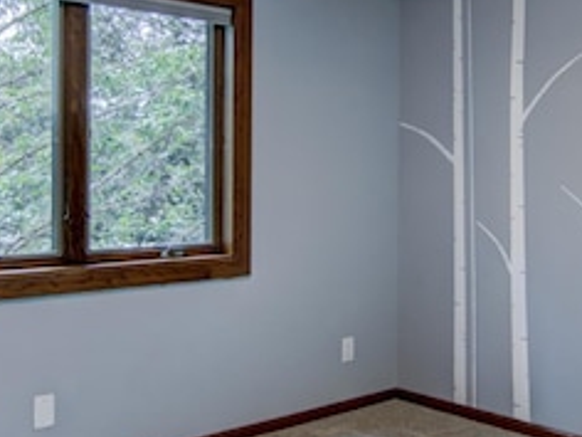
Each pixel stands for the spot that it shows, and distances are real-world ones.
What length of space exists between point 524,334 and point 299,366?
1.12 meters

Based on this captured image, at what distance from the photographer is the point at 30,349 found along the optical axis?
10.7 ft

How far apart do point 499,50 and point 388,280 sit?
4.54ft

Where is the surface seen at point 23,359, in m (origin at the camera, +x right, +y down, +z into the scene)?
(-1.02, 0.53, 3.25)

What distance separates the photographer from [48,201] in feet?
11.1

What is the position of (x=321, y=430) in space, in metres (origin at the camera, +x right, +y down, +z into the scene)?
(0.15, 1.02, 4.09)

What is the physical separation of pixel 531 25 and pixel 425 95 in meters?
0.72

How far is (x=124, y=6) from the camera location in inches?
138

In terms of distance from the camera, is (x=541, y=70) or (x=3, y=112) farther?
(x=541, y=70)

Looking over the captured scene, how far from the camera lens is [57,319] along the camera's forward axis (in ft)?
11.0

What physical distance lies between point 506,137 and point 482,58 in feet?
1.42

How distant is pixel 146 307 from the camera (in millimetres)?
3613

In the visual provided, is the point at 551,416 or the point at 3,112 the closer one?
the point at 3,112

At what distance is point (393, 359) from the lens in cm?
469

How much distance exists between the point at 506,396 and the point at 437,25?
195 cm

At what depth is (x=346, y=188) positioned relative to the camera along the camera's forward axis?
4.39m

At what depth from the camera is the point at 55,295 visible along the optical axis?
3.32 metres

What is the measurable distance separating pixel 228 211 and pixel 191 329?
1.87 feet

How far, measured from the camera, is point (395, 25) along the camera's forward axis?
4.60 meters

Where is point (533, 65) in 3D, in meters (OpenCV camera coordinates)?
(1.18, -0.74, 3.99)
